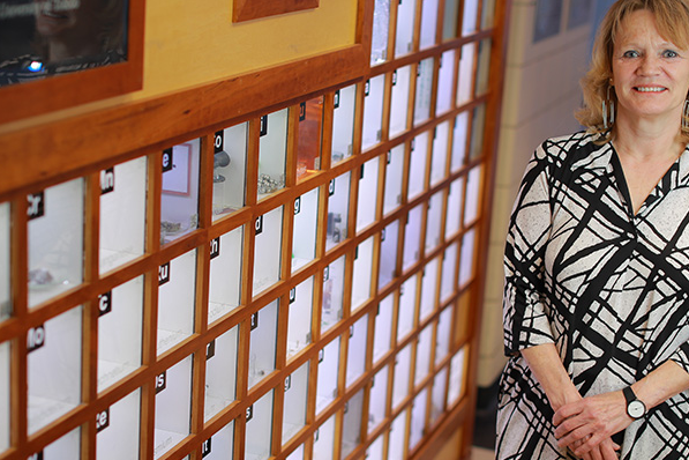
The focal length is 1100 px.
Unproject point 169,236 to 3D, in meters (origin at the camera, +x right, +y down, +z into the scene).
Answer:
(-0.25, 0.01, 1.61)

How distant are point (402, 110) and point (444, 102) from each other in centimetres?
35

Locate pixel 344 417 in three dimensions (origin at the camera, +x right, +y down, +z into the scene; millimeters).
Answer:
(0, 421, 2458)

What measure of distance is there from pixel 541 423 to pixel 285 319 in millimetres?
507

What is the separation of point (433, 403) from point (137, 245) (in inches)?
73.3

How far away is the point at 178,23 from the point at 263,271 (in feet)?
1.85

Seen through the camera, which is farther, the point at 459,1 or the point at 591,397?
the point at 459,1

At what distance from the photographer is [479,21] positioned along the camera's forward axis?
9.95ft

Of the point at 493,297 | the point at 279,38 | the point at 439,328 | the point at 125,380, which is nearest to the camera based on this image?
the point at 125,380

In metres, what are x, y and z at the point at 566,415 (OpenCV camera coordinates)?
(0.39, 0.32, 1.90)

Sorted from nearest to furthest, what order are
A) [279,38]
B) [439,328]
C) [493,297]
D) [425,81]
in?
[279,38] < [425,81] < [439,328] < [493,297]

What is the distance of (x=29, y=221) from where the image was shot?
4.25 ft

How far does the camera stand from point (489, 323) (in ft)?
13.5

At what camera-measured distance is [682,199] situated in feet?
6.12

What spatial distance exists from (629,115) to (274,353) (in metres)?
0.77

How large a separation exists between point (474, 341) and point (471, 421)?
290mm

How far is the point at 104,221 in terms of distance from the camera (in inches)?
57.6

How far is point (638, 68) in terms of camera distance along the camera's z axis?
1875 millimetres

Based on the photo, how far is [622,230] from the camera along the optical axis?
6.13 ft

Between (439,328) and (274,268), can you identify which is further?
(439,328)

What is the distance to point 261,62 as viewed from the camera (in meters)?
1.79

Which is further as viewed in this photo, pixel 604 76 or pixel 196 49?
pixel 604 76

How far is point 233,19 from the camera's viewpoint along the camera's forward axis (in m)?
1.66
